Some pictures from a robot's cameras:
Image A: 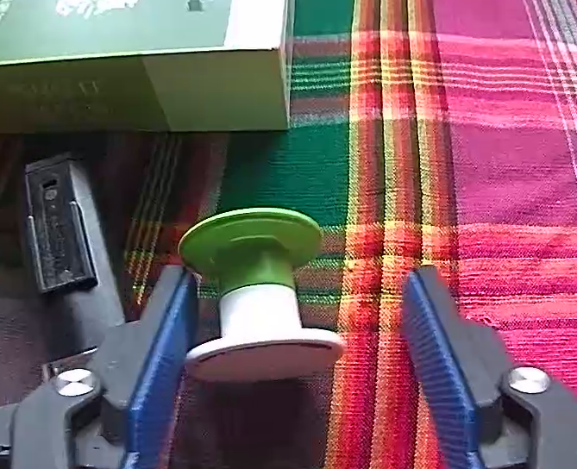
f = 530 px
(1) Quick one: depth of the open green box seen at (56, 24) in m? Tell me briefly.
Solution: Roughly 0.196 metres from the viewpoint.
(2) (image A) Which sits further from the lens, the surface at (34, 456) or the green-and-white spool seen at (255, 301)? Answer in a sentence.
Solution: The green-and-white spool seen at (255, 301) is farther.
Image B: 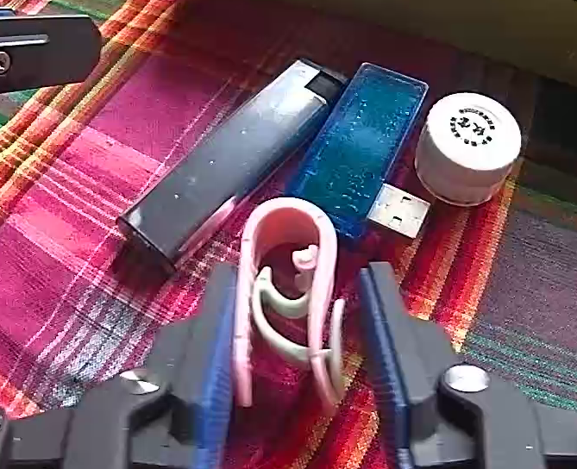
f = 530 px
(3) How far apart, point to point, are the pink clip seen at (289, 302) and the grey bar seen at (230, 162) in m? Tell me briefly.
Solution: Approximately 0.050 metres.
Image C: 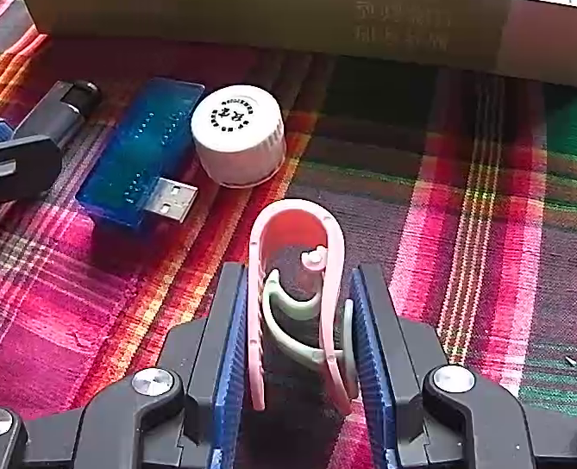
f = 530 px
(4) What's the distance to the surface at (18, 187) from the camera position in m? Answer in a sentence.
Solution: It's 0.152 metres away.
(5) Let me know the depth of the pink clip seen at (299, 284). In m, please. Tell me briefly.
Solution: Close to 0.123 metres.
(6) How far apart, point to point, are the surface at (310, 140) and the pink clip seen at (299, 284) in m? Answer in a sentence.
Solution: I'd say 0.062 metres.
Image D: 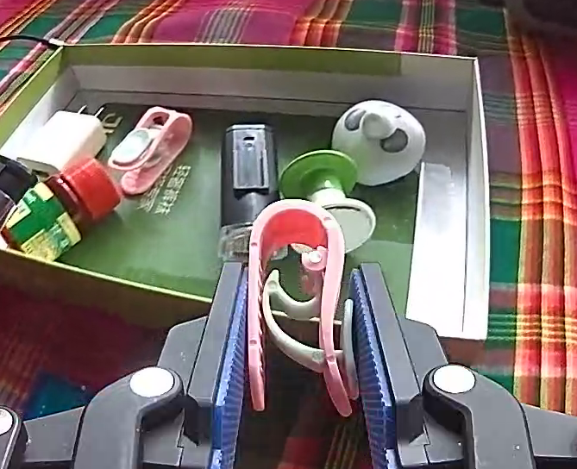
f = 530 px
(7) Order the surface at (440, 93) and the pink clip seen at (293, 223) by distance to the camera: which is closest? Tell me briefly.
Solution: The pink clip seen at (293, 223), I think.
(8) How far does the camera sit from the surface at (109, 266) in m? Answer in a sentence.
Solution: Its depth is about 0.228 metres.
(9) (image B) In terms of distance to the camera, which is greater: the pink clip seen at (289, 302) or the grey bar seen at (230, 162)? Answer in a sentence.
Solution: I think the grey bar.
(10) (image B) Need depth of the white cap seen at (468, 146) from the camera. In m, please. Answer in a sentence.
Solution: The white cap seen at (468, 146) sits about 0.131 metres away.
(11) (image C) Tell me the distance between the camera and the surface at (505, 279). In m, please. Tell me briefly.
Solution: Approximately 0.135 metres.
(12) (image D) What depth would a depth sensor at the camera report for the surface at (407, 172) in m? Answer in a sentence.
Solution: The surface at (407, 172) sits about 0.233 metres away.
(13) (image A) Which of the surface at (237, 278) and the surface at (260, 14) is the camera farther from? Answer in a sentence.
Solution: The surface at (260, 14) is more distant.
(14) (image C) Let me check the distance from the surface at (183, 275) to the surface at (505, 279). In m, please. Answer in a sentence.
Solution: I get 0.089 metres.
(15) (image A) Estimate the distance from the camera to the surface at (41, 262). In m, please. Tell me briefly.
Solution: Looks like 0.121 metres.
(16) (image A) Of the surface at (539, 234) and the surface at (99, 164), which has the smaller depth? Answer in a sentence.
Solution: It's the surface at (539, 234).
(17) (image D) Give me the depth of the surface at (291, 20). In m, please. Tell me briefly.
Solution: Depth: 0.332 metres.
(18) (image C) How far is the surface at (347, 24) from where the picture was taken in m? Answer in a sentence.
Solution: It's about 0.172 metres away.
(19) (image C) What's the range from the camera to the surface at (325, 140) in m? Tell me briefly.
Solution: Looks like 0.168 metres.
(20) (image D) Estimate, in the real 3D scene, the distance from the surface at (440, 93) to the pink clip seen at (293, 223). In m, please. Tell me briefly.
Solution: Straight line: 0.166 metres.
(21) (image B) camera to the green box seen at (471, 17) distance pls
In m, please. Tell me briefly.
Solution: Looks like 0.159 metres.
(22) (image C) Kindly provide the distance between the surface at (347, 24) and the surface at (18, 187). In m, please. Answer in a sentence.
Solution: I get 0.123 metres.
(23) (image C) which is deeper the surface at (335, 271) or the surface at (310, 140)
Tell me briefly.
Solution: The surface at (310, 140).
